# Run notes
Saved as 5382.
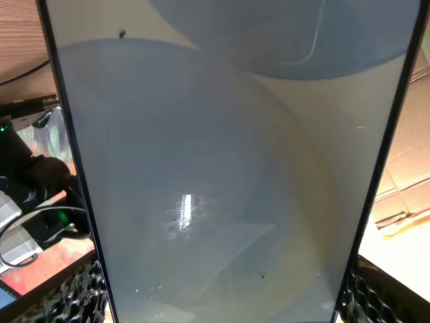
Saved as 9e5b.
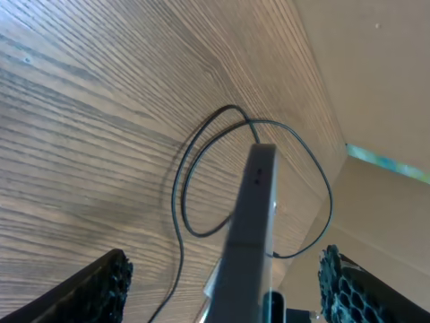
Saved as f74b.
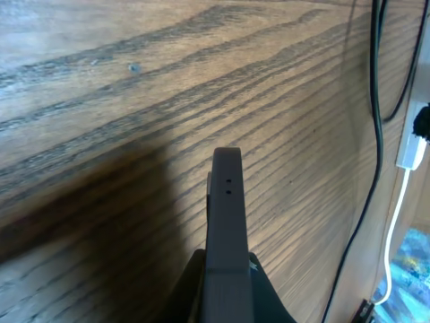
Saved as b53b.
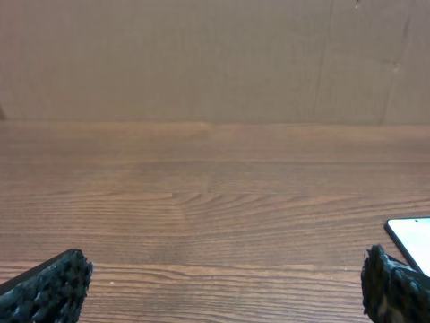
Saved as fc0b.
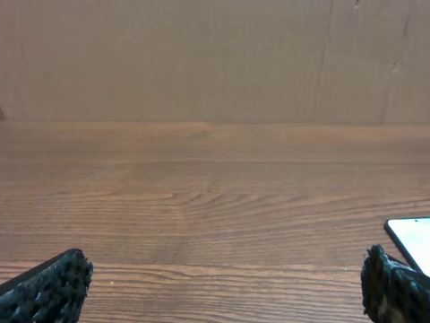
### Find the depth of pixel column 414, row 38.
around 51.7 cm

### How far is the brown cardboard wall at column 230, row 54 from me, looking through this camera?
around 55.7 cm

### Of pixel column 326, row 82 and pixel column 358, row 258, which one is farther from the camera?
pixel column 326, row 82

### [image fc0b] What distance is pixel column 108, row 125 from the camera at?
around 62.5 cm

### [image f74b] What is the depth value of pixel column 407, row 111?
around 38.4 cm

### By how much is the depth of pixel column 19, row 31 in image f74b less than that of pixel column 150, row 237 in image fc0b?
26.7 cm

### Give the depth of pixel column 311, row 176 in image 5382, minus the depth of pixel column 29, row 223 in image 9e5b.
-18.8 cm

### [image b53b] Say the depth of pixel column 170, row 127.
around 60.5 cm

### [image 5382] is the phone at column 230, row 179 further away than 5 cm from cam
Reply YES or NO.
YES

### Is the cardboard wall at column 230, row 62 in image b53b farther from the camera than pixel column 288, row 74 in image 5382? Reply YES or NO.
YES

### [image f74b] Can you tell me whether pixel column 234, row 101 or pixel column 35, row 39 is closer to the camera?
pixel column 35, row 39

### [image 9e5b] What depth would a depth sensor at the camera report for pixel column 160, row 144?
around 33.1 cm

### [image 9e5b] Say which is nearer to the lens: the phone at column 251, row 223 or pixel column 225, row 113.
the phone at column 251, row 223

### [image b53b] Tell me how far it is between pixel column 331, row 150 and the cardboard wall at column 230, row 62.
around 25.5 cm

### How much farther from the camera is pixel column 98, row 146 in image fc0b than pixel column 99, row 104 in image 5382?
47.5 cm

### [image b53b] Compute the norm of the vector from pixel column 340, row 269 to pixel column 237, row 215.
around 13.3 cm

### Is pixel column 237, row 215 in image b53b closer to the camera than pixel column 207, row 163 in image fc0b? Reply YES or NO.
YES

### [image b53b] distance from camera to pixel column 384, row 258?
around 8.6 cm

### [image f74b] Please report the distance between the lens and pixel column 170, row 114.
around 10.7 cm

